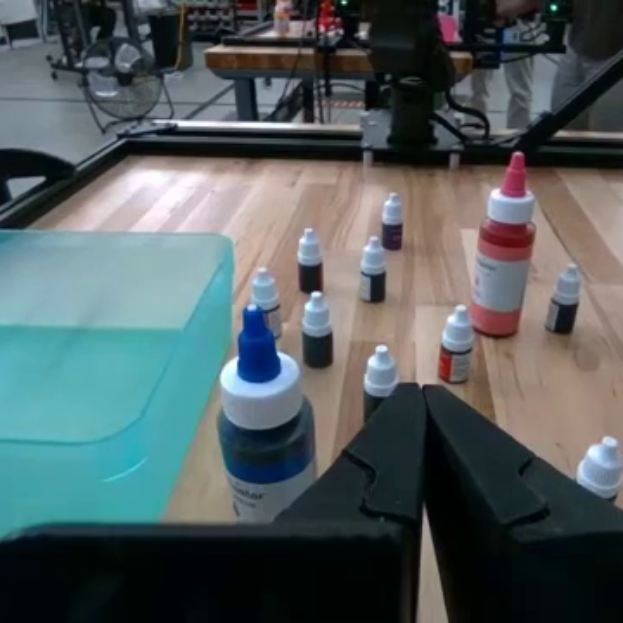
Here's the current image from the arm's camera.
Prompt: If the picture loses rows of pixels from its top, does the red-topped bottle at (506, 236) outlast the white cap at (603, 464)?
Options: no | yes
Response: no

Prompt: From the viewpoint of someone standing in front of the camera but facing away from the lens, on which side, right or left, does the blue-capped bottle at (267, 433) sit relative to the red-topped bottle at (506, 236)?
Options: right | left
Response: left

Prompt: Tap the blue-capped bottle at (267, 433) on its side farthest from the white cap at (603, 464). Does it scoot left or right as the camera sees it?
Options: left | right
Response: right

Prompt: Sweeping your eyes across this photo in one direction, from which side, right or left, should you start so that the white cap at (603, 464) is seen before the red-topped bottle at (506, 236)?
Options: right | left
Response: right

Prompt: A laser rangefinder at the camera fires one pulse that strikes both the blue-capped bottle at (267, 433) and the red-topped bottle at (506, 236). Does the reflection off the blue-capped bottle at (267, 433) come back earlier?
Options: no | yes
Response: yes

